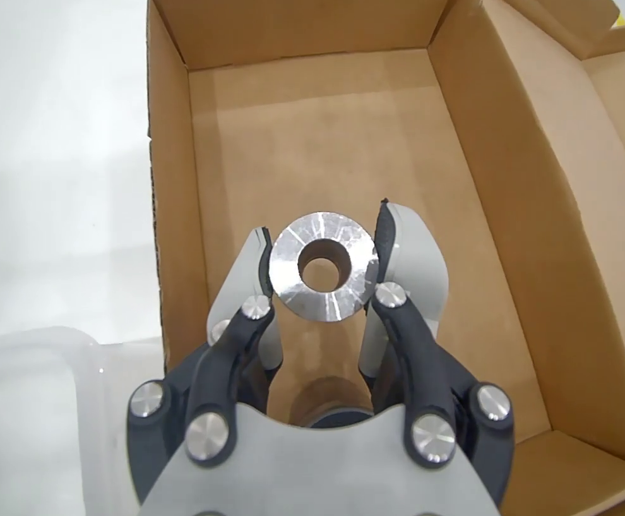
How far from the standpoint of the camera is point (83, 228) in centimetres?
20.7

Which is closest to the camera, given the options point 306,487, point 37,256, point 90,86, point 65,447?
point 306,487

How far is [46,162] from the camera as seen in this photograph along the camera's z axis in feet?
0.706

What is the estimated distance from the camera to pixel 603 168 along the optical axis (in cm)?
18.5

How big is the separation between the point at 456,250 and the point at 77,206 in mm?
264

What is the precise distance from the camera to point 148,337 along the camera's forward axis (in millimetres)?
194

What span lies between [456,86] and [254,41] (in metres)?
0.156

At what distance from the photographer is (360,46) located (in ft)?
0.731

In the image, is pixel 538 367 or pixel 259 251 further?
pixel 538 367

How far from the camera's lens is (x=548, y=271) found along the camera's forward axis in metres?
0.167

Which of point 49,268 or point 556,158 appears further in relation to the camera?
point 49,268

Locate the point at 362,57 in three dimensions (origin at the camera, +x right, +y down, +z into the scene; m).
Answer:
(0.040, -0.165, 0.229)

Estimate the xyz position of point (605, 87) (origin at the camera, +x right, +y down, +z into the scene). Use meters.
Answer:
(0.298, -0.171, 0.251)

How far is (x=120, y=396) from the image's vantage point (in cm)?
18.9

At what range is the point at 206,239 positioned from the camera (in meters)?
0.203

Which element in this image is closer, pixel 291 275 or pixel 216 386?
pixel 216 386

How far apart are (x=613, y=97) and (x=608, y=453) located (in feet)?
1.051

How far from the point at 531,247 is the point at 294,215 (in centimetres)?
15.5

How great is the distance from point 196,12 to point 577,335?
1.000 ft

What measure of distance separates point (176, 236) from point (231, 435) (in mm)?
121

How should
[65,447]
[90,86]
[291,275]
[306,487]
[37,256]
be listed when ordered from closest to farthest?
[306,487] < [291,275] < [65,447] < [37,256] < [90,86]

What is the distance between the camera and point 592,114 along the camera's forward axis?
21.8cm

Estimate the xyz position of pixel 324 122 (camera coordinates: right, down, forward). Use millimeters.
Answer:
(7, -103, 219)
